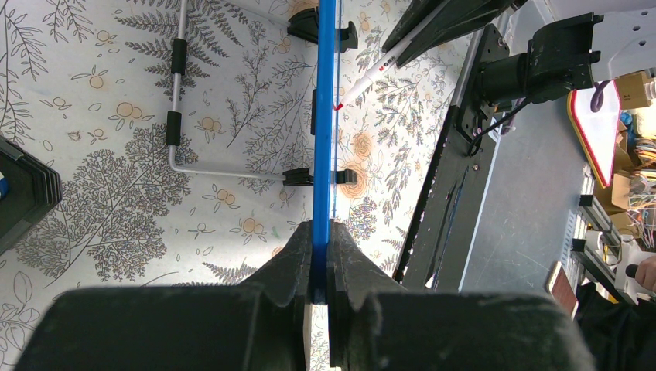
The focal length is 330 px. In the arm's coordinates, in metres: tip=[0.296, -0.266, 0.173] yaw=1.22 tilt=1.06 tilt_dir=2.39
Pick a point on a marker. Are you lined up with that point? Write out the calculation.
Marker: at (384, 65)
Going straight down, the gripper lands at: (216, 219)
Gap right in the picture ≈ 0.093 m
Gap up in the picture ≈ 0.120 m
Picture right, in the arm's axes = (cos(yaw), sin(yaw)) = (cos(1.22), sin(1.22)) = (0.344, 0.939)
Picture up, in the arm's axes = (-sin(yaw), cos(yaw)) = (-0.939, 0.344)
Move = gap right × picture right + gap up × picture up = 0.093 × (0.344, 0.939) + 0.120 × (-0.939, 0.344) = (-0.081, 0.129) m
Target = tip + move = (0.296, -0.266) + (-0.081, 0.129) = (0.215, -0.137) m
Length of the move = √((-0.081)² + 0.129²) = 0.152 m
Lined up (within 0.02 m)? 0.152 ≥ 0.02, so no
